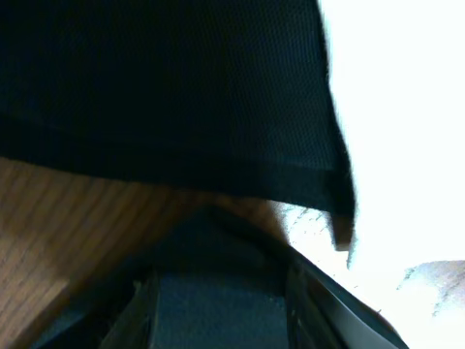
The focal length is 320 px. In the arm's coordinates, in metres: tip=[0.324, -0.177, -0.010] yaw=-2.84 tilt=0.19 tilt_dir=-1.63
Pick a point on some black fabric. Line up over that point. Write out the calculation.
Black fabric: at (168, 91)
Going straight down, the gripper lands at: (220, 278)
Offset right in the image ≈ -0.012 m
Offset up in the image ≈ 0.058 m
Image right, in the arm's axes = (cos(yaw), sin(yaw)) = (cos(-2.84), sin(-2.84)) = (-0.955, -0.297)
Image up, in the arm's axes = (-sin(yaw), cos(yaw)) = (0.297, -0.955)
Move = offset right × image right + offset up × image up = -0.012 × (-0.955, -0.297) + 0.058 × (0.297, -0.955) = (0.029, -0.052) m
New position = tip + move = (0.324, -0.177) + (0.029, -0.052) = (0.353, -0.229) m
Distance to move = √(0.029² + (-0.052)²) = 0.060 m
Lined up already (within 0.02 m)? 0.060 ≥ 0.02, so no
